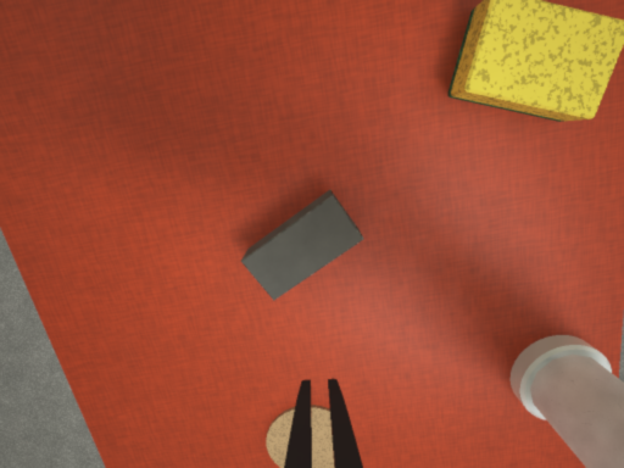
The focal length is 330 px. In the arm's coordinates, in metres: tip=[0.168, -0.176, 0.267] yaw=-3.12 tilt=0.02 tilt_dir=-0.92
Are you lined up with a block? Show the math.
Block: pixel (301, 245)
Where the gripper would land: (315, 259)
Error right in the picture ≈ -0.011 m
Error up in the picture ≈ 0.025 m
Picture right, in the arm's axes = (cos(yaw), sin(yaw)) = (cos(-3.12), sin(-3.12)) = (-1.000, -0.022)
Picture up, in the arm's axes = (-sin(yaw), cos(yaw)) = (0.022, -1.000)
Move = error right × picture right + error up × picture up = -0.011 × (-1.000, -0.022) + 0.025 × (0.022, -1.000) = (0.012, -0.025) m
Target = tip + move = (0.168, -0.176) + (0.012, -0.025) = (0.180, -0.201) m
Length of the move = √(0.012² + (-0.025)²) = 0.028 m
Lined up (within 0.02 m)? 0.028 ≥ 0.02, so no
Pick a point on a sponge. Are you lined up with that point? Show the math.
Sponge: pixel (536, 59)
Where the gripper would land: (315, 259)
Error right in the picture ≈ 0.163 m
Error up in the picture ≈ 0.158 m
Picture right, in the arm's axes = (cos(yaw), sin(yaw)) = (cos(-3.12), sin(-3.12)) = (-1.000, -0.022)
Picture up, in the arm's axes = (-sin(yaw), cos(yaw)) = (0.022, -1.000)
Move = error right × picture right + error up × picture up = 0.163 × (-1.000, -0.022) + 0.158 × (0.022, -1.000) = (-0.160, -0.162) m
Target = tip + move = (0.168, -0.176) + (-0.160, -0.162) = (0.008, -0.338) m
Length of the move = √((-0.160)² + (-0.162)²) = 0.228 m
Lined up (within 0.02 m)? 0.228 ≥ 0.02, so no
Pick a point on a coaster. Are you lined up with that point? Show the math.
Coaster: pixel (319, 438)
Where the gripper would land: (315, 259)
Error right in the picture ≈ -0.003 m
Error up in the picture ≈ -0.206 m
Picture right, in the arm's axes = (cos(yaw), sin(yaw)) = (cos(-3.12), sin(-3.12)) = (-1.000, -0.022)
Picture up, in the arm's axes = (-sin(yaw), cos(yaw)) = (0.022, -1.000)
Move = error right × picture right + error up × picture up = -0.003 × (-1.000, -0.022) + (-0.206) × (0.022, -1.000) = (-0.002, 0.206) m
Target = tip + move = (0.168, -0.176) + (-0.002, 0.206) = (0.166, 0.030) m
Length of the move = √((-0.002)² + 0.206²) = 0.206 m
Lined up (within 0.02 m)? 0.206 ≥ 0.02, so no
